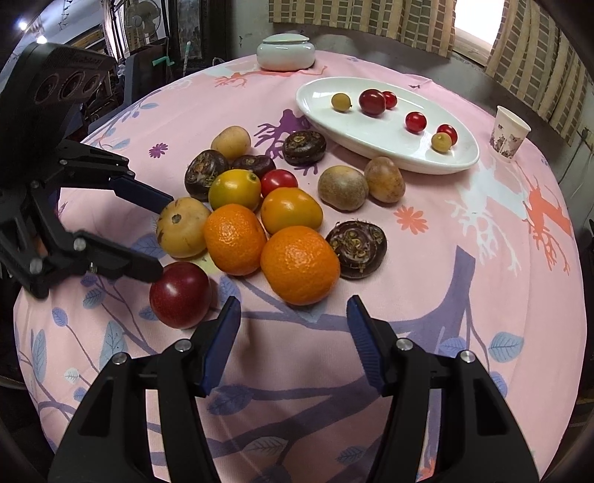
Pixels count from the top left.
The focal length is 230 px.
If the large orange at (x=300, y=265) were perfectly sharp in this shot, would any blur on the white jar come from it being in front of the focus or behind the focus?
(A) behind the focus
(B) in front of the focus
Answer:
(A)
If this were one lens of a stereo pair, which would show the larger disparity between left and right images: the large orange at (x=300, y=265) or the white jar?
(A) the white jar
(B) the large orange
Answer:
(B)
